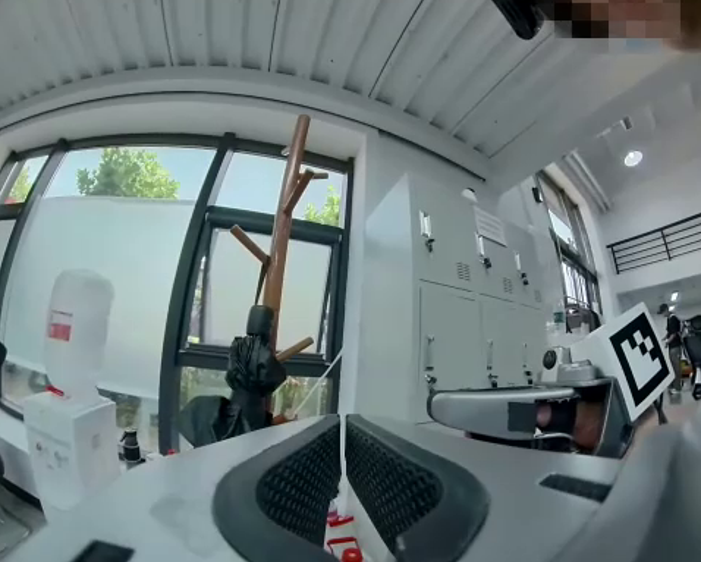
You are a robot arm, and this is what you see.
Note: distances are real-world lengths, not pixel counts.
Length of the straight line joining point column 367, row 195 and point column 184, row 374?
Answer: 146.8 centimetres
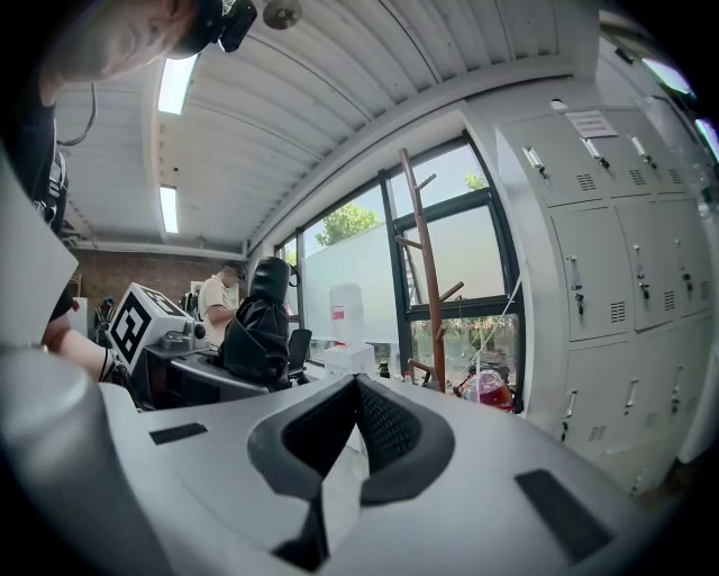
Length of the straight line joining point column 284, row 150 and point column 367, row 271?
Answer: 160.9 centimetres
